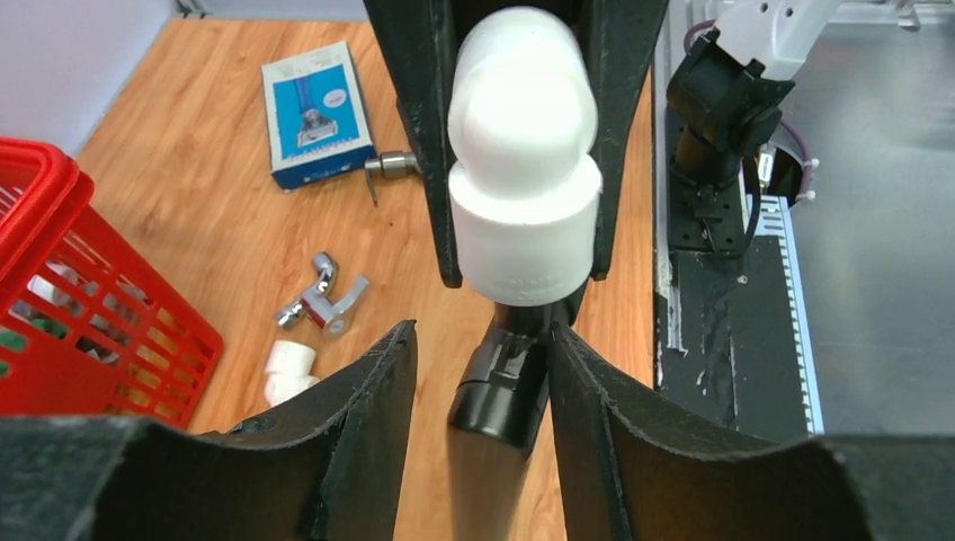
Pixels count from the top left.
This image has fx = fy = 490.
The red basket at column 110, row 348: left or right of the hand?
left

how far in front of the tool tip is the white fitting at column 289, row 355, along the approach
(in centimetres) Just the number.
12.9

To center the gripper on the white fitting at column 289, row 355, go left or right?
left

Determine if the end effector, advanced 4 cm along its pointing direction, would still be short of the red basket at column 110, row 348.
Yes.

